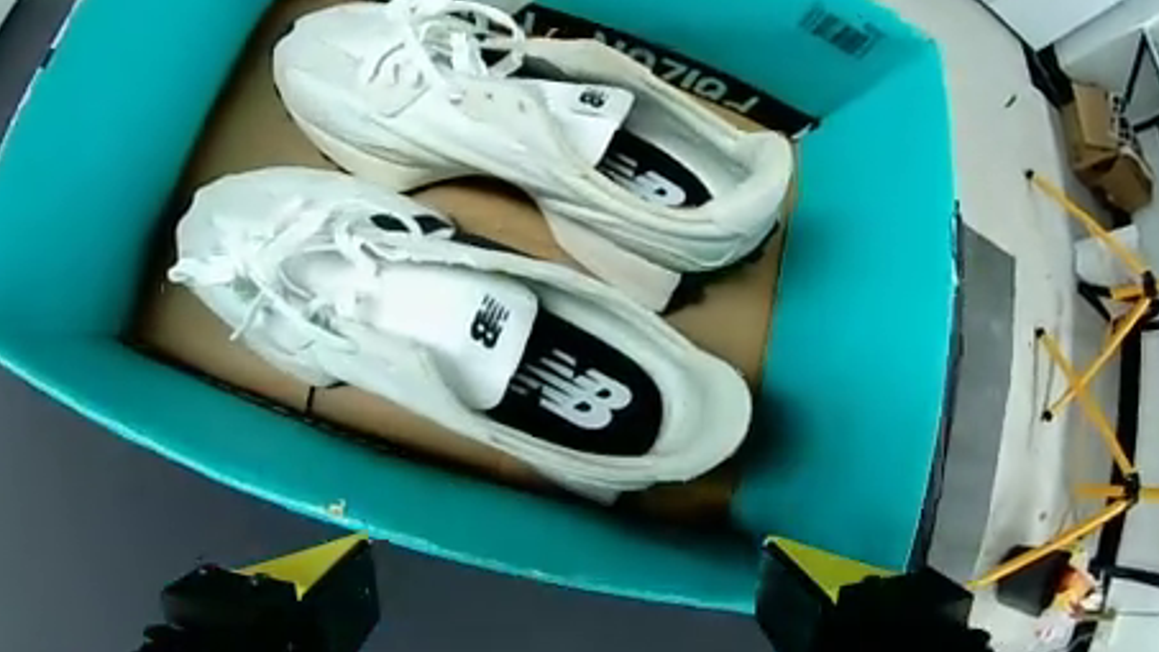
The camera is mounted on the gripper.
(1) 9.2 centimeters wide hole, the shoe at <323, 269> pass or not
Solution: Yes
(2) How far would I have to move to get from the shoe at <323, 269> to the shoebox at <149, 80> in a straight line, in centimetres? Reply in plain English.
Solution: ~17.1 centimeters
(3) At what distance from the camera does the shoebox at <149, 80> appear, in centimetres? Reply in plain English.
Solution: It's 19.7 centimeters away.
